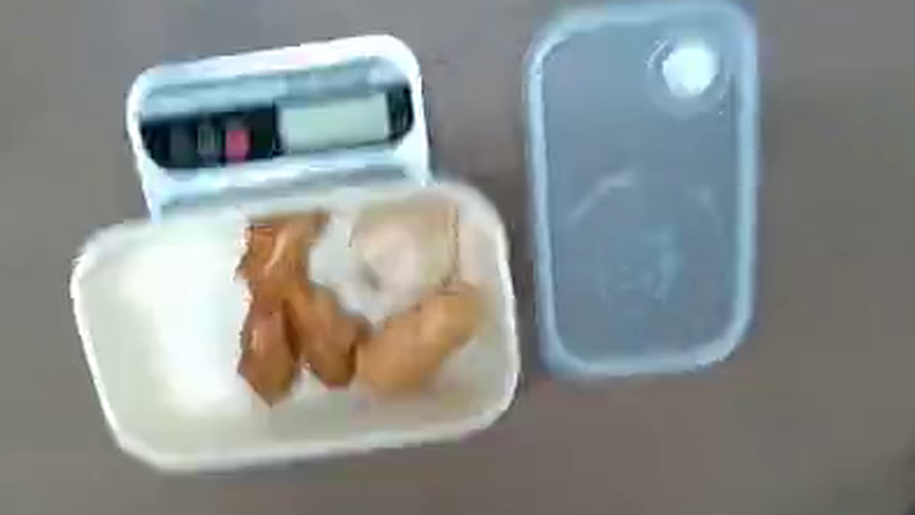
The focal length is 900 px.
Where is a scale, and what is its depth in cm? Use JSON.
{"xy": [320, 110], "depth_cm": 44.7}
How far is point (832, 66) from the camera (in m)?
0.44
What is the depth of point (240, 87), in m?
0.45
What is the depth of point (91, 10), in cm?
45.1
